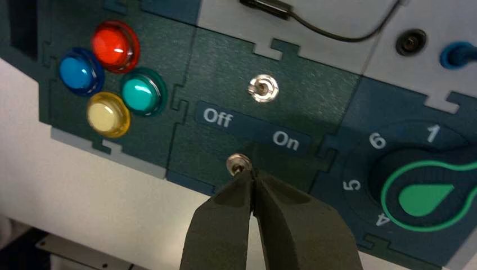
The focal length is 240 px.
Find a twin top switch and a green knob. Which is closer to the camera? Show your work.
Twin top switch: at (262, 88), depth ≈ 14.6 cm
Green knob: at (430, 194), depth ≈ 12.5 cm
Depths: 12.5 < 14.6
Answer: green knob
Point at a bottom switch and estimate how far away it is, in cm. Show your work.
Pixel: (238, 163)
Opposite edges: (227, 167), (250, 159)
Apparent size = √((250 − 227)² + (167 − 159)²) = 24 px
Actual size ≈ 1.7 cm
Distance = focal length × actual size / apparent size = 240 × 1.7 / 24 = 17.0 cm
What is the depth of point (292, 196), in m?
0.095
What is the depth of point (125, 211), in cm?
31.1
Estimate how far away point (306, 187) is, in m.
0.160
